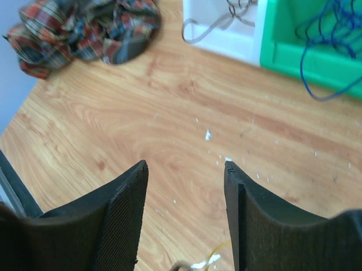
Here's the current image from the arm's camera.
(1) What is the distance between the camera and the green bin at <328, 67>, in m?
Solution: 0.216
(2) For the spot at <281, 169> and the spot at <258, 98>, whose distance to the camera is larger?
Solution: spot at <258, 98>
(3) Say the depth of the table at <305, 142>. [m]
Solution: 0.244
(4) does the spot at <250, 26> sit closer to the lens than the spot at <302, 97> does
Reply YES or NO.
Solution: NO
(5) If you measured from the camera, would the spot at <157, 11> or the spot at <39, 71> be closer?
Solution: spot at <157, 11>
(6) Guess how far the spot at <213, 217> is from the lens. [m]
Solution: 0.265
(7) Please estimate how far the table at <305, 142> lies from the green bin at <328, 67>. [m]
Solution: 0.073
